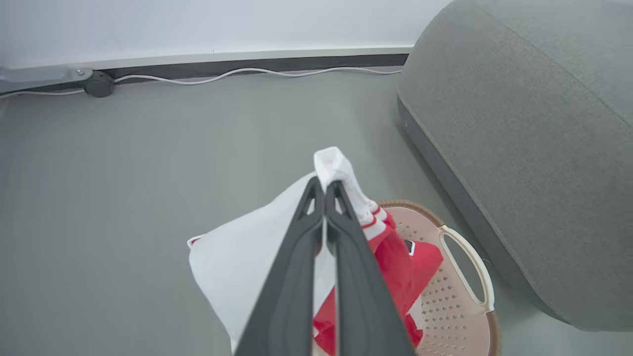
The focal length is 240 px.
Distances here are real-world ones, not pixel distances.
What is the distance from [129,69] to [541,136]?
0.813 meters

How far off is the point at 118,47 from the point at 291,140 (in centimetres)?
44.4

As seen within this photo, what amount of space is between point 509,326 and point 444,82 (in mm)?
445

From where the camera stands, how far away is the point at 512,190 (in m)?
0.339

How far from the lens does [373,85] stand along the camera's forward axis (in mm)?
709

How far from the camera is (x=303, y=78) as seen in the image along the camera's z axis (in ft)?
2.252

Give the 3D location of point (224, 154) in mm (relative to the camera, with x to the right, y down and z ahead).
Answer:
(-196, -34, 513)

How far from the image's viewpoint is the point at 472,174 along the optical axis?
0.394 meters

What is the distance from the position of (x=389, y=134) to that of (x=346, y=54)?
27.6cm

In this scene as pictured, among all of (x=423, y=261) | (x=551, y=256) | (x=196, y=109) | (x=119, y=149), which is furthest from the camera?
(x=196, y=109)

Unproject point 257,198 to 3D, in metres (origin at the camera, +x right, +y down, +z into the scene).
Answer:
(-0.116, 0.054, 0.470)

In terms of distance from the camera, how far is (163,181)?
461 millimetres

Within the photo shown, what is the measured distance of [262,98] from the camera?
619 mm

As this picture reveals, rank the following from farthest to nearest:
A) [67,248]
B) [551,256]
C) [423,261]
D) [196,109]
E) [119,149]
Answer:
[196,109]
[119,149]
[67,248]
[551,256]
[423,261]

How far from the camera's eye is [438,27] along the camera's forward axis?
421 millimetres

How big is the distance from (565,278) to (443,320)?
167 millimetres

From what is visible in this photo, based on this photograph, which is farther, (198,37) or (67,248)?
(198,37)

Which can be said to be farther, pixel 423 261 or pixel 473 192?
pixel 473 192

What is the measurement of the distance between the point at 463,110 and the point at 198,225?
0.495 meters

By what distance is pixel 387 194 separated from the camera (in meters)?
0.516

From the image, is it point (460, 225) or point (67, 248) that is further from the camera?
point (460, 225)

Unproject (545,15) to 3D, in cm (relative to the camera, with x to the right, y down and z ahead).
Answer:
(33.1, -22.4, 32.4)

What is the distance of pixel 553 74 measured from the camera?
286 millimetres
